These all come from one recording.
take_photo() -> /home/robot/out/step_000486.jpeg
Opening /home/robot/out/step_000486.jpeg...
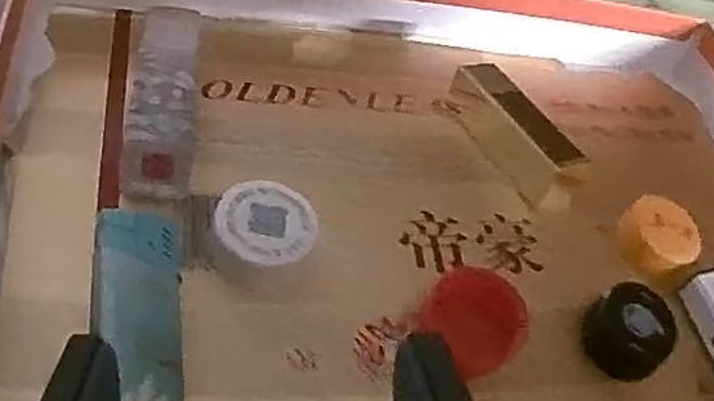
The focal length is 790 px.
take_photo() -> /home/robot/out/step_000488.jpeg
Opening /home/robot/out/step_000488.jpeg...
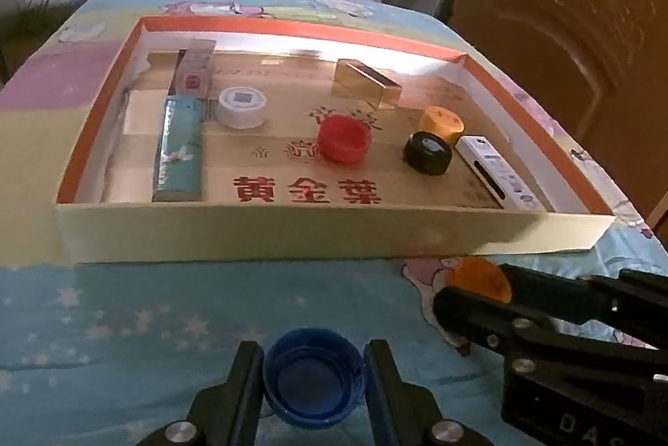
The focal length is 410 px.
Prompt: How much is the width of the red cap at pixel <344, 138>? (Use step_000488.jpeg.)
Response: approximately 0.030 meters

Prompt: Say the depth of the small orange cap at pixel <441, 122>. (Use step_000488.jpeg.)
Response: approximately 0.265 meters

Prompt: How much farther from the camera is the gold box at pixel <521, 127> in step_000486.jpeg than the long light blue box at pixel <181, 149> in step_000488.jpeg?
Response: 0.065 meters

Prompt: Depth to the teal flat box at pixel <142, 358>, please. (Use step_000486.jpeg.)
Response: approximately 0.182 meters

